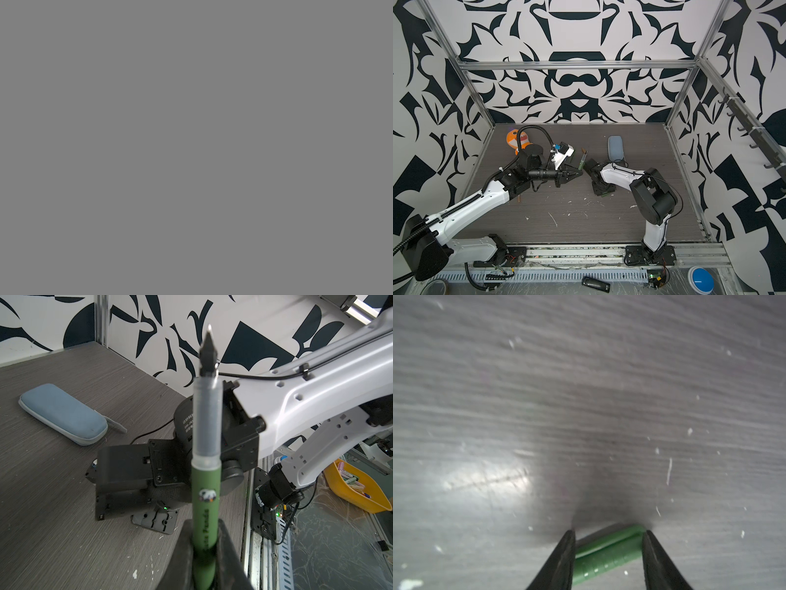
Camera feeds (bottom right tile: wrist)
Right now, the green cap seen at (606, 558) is 16 mm from the gripper tips.
